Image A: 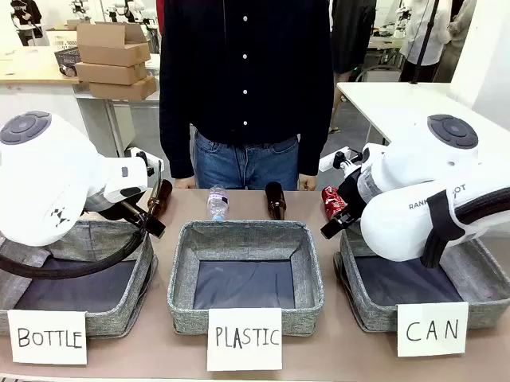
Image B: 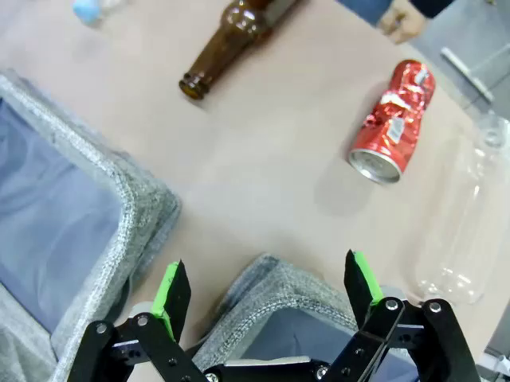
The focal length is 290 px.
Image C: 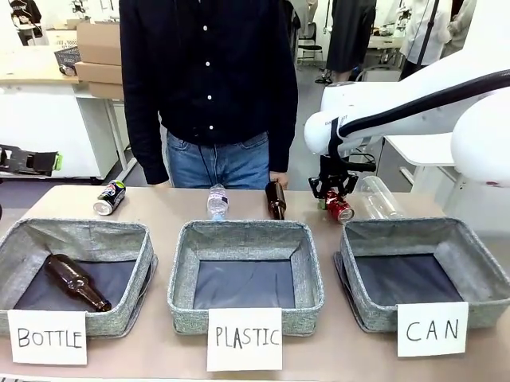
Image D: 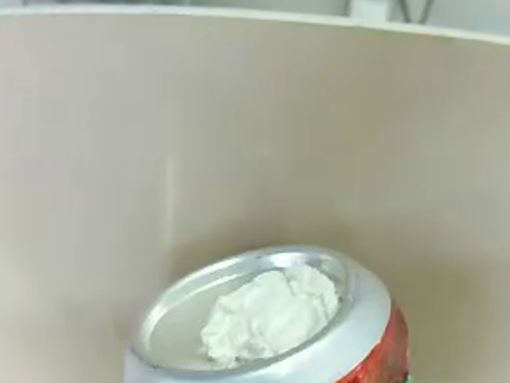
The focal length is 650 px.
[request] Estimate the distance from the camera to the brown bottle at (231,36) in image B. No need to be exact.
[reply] I'd say 23 cm.
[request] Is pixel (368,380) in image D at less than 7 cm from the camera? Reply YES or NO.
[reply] NO
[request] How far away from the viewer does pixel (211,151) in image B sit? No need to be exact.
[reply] Close to 25 cm.
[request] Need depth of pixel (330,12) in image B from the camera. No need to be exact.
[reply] Somewhere near 29 cm.
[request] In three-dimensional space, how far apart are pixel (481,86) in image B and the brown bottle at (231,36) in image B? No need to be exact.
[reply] ~183 cm
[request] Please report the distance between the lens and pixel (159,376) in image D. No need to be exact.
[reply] I'd say 12 cm.
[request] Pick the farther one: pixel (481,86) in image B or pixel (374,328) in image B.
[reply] Pixel (481,86) in image B is the more distant one.
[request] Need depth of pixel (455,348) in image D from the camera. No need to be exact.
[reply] Close to 15 cm.
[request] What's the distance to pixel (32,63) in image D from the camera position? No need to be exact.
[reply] 12 cm, roughly.
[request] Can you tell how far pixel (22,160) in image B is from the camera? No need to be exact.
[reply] Estimated at 22 cm.
